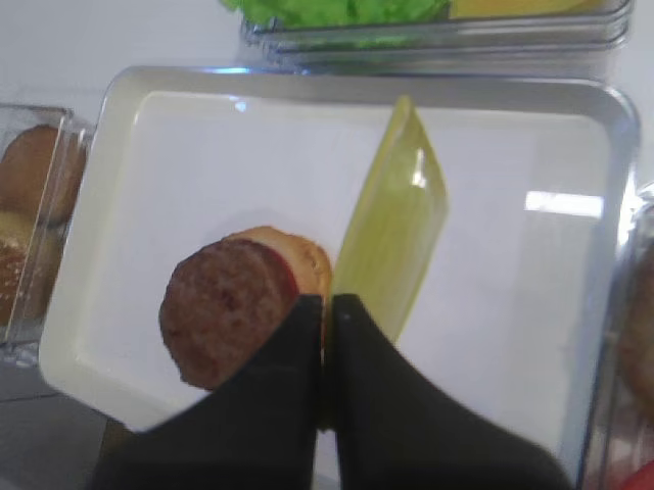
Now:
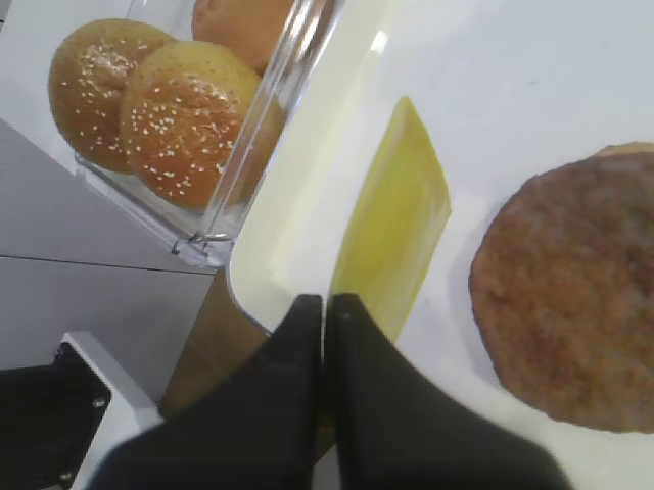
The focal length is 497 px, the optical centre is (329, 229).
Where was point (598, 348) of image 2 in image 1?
[216, 346]
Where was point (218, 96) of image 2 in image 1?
[9, 246]
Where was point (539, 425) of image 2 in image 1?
hidden
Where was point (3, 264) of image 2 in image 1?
out of view
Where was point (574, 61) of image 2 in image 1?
[217, 186]
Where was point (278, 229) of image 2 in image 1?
[74, 325]
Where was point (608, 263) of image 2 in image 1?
[214, 300]
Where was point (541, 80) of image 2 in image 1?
[204, 198]
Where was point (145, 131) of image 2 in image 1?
out of view
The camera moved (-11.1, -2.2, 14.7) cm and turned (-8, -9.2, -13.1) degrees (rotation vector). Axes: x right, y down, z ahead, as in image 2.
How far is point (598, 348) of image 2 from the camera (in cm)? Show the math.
In image 1: (216, 346)
Lens distortion: small
Without the rotation = (216, 346) rotated by (8, 9.2, 13.1) degrees = (284, 255)
Parallax in x = 284 − 598 = -314 px
Pixels from centre = 284 − 329 = -45 px
Depth = (focal length × move right − pixels from centre × move ahead) / parallax = (497 × (-11.1) − (-45) × 14.7) / (-314) = (-5516.7 − (-661.5)) / (-314) = -4855.2 / (-314) = 15.5 cm
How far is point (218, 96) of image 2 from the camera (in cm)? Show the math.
In image 1: (9, 246)
Lens distortion: small
Without the rotation = (9, 246) rotated by (8, 9.2, 13.1) degrees = (120, 119)
Parallax in x = 120 − 218 = -98 px
Pixels from centre = 120 − 329 = -209 px
Depth = (focal length × move right − pixels from centre × move ahead) / parallax = (497 × (-11.1) − (-209) × 14.7) / (-98) = (-5516.7 − (-3072.3)) / (-98) = -2444.4 / (-98) = 24.9 cm
